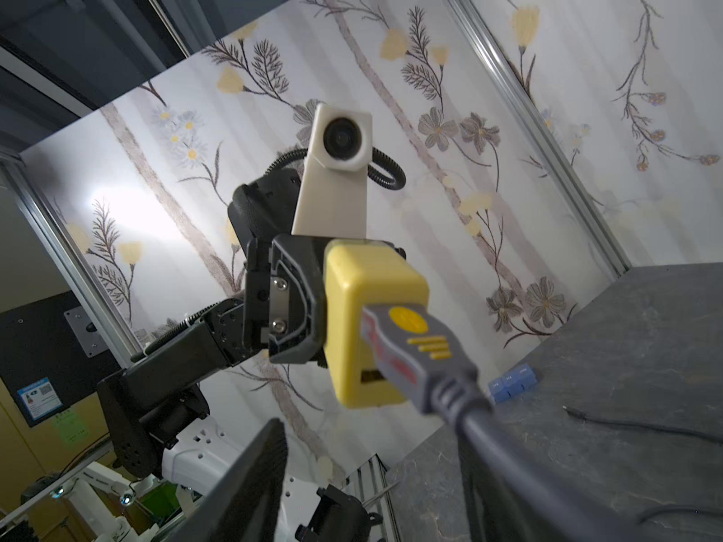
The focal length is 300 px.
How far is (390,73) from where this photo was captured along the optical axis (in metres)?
0.730

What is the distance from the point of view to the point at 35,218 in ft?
2.047

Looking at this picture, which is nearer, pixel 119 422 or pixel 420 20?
pixel 119 422

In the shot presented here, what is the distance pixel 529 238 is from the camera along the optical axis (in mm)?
751

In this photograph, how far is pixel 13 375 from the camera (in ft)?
2.081

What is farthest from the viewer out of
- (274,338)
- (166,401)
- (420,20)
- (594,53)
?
(420,20)

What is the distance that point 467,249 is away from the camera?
0.737m

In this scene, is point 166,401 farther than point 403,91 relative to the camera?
No

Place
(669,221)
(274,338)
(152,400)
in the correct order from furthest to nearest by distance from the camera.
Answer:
(669,221) > (152,400) > (274,338)

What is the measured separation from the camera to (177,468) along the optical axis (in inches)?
14.53

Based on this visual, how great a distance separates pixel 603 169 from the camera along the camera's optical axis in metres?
0.675

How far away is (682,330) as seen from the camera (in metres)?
0.464

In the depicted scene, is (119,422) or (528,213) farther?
(528,213)

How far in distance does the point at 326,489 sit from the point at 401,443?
379 mm

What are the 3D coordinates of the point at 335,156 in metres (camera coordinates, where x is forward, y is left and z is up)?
(0.172, 0.014, 0.061)

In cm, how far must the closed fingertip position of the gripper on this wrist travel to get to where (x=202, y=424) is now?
38.8

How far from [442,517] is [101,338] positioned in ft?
2.688

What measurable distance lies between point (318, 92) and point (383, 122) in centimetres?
16.7

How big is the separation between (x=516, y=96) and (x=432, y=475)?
0.798 m

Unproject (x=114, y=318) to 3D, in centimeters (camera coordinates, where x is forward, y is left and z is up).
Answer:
(64.6, 51.3, -9.1)

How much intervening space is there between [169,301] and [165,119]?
38.0cm

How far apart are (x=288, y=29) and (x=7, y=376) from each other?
91.0 centimetres

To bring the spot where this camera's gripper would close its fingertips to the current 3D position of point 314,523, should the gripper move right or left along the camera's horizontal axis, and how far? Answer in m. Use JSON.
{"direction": "left", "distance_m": 0.054}

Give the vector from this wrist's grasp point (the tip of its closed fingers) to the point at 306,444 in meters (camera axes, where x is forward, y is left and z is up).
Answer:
(0.607, 0.125, -0.318)

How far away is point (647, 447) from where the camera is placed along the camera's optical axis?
1.176 ft

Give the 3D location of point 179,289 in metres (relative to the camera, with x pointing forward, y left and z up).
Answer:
(0.678, 0.399, -0.036)

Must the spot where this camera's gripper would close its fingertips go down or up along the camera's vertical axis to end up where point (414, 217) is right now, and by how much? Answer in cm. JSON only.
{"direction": "up", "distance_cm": 16.9}
